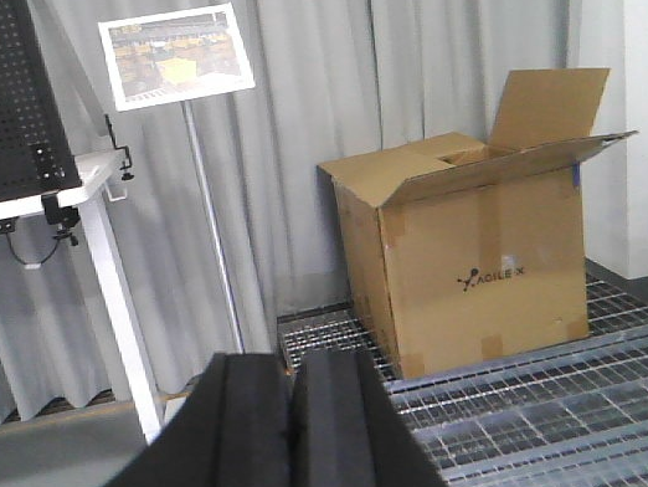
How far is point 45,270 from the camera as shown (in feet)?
5.909

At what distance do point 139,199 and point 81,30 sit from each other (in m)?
0.502

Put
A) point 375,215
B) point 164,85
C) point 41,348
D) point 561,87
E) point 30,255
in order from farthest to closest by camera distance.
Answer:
point 41,348 > point 30,255 > point 561,87 > point 375,215 > point 164,85

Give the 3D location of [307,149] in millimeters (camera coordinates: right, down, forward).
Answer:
(-54, -303, 1974)

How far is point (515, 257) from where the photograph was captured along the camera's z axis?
1.476m

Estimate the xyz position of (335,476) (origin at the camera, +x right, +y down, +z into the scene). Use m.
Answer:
(0.001, 0.030, 0.080)

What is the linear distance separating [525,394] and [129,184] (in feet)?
4.051

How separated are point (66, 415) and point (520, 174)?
5.095ft

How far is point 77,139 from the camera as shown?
170.0cm

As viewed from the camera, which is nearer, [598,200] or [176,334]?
[176,334]

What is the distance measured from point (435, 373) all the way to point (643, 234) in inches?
39.55

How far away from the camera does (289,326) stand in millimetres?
1969

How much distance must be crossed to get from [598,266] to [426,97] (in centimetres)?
88.0

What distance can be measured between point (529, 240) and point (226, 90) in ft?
2.552

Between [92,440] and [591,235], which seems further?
[591,235]

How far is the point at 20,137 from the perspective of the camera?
3.617ft

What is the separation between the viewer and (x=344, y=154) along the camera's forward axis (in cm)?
201.1

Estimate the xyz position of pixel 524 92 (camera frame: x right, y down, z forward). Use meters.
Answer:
(0.546, -0.413, 1.716)

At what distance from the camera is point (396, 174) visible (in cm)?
161.2

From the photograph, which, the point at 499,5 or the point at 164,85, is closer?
the point at 164,85

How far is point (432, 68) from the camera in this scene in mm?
1954

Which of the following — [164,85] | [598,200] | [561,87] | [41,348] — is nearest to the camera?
[164,85]

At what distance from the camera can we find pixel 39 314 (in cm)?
186.0
